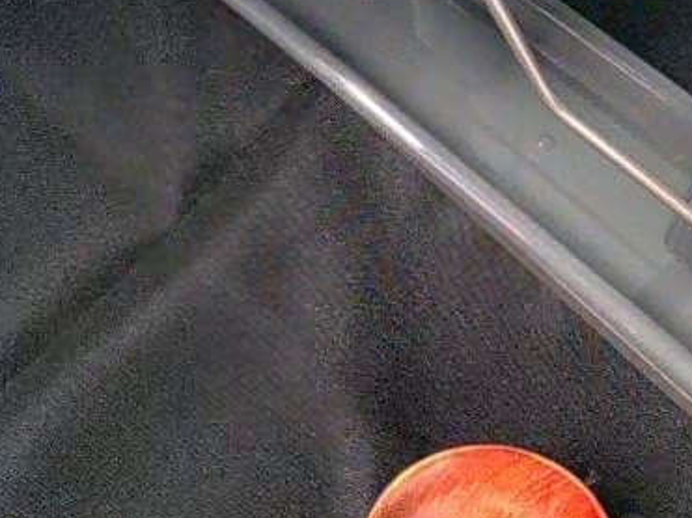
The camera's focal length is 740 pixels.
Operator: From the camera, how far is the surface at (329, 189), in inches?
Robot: It's about 8.9 in away.
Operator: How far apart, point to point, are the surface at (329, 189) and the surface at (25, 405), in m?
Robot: Around 0.104 m.
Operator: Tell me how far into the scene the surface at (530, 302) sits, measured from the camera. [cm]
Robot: Depth: 20.4 cm.
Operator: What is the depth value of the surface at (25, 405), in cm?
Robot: About 21.2 cm from the camera.
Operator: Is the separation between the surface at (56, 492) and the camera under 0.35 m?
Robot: yes
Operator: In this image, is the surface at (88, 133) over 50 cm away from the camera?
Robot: no
